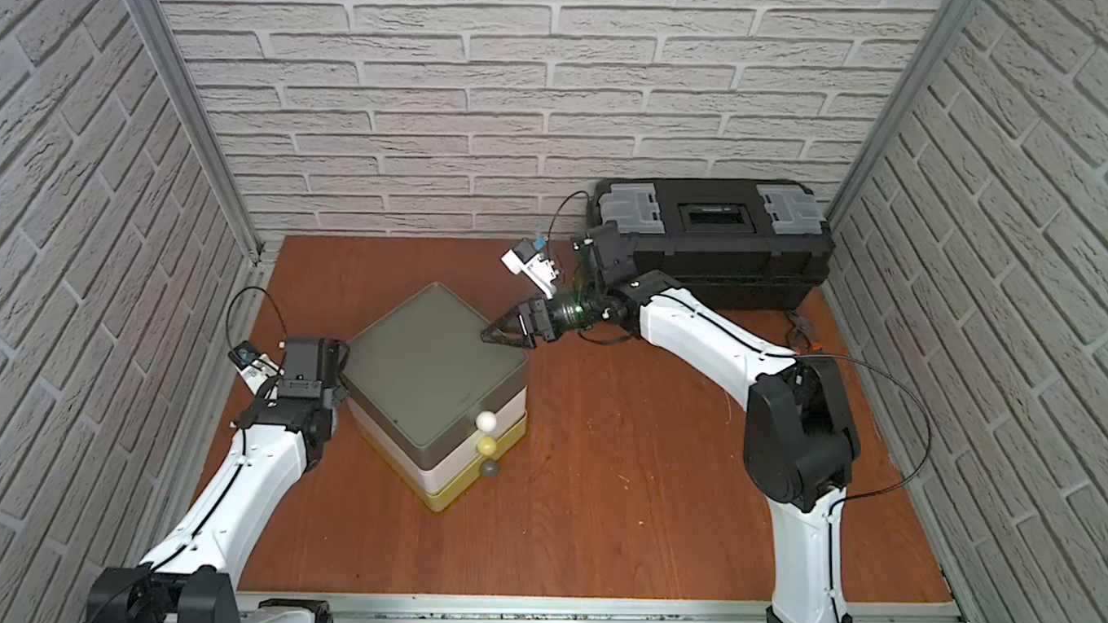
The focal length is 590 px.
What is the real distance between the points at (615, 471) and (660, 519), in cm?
9.7
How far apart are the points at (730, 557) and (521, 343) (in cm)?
44.2
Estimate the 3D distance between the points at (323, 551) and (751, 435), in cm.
62.3
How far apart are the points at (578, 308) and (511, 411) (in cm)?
17.8
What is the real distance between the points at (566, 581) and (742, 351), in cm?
44.6
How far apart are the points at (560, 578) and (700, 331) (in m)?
0.425
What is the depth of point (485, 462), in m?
0.889
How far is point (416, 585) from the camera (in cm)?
82.5
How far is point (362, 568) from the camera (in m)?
0.839
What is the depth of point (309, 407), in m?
0.619
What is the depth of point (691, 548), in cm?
85.8
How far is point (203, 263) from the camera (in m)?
1.084
